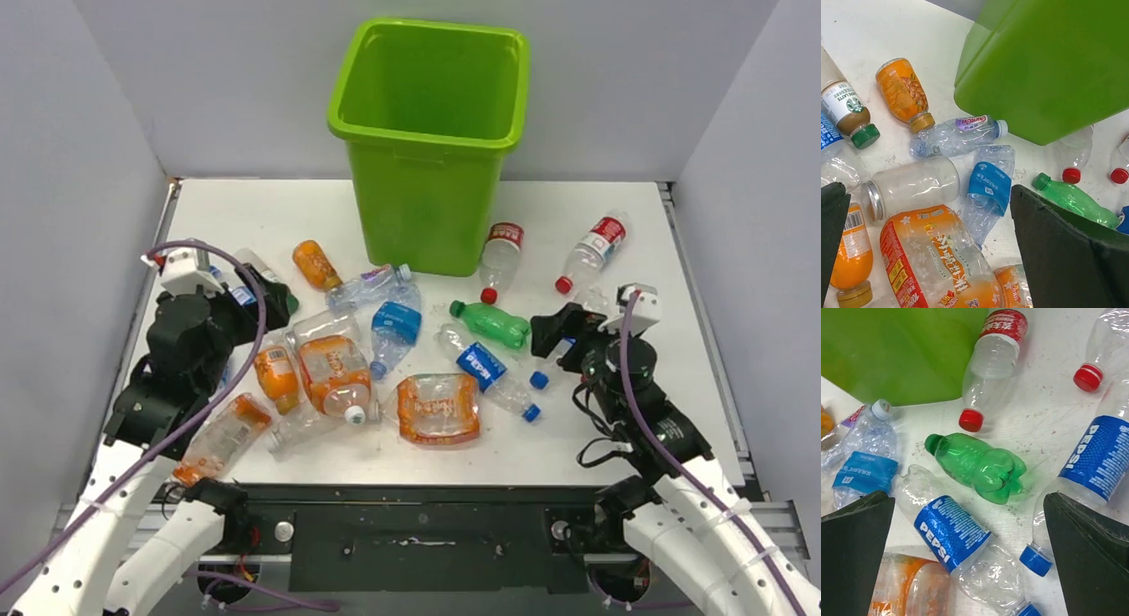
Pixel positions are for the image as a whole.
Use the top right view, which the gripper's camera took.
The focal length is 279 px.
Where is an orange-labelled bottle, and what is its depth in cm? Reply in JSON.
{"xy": [936, 257], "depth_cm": 31.1}
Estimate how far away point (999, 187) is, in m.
0.456
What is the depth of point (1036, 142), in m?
0.561
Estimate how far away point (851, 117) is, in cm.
38.3
